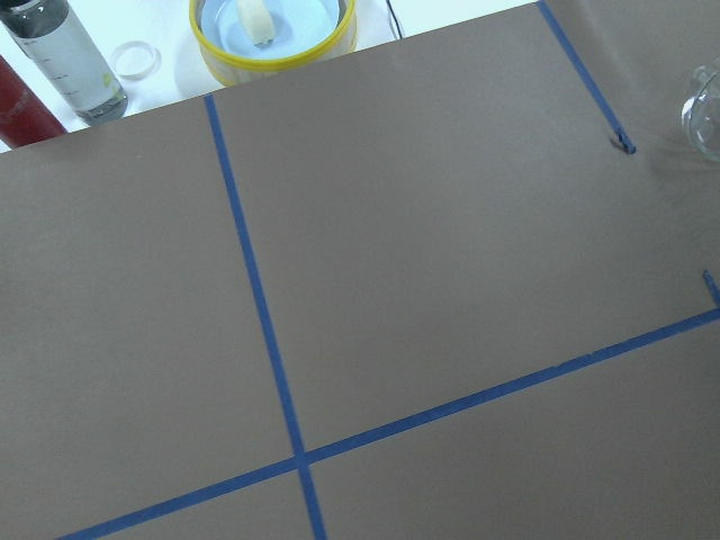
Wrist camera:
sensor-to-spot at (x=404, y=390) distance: 44.6 centimeters
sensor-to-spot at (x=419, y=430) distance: 43.6 centimeters
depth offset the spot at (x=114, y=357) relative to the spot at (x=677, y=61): -9.6 centimeters
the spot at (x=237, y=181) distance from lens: 51.5 centimeters
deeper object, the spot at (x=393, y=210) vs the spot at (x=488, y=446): the spot at (x=393, y=210)
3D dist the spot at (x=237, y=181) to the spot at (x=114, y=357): 19.8 centimeters
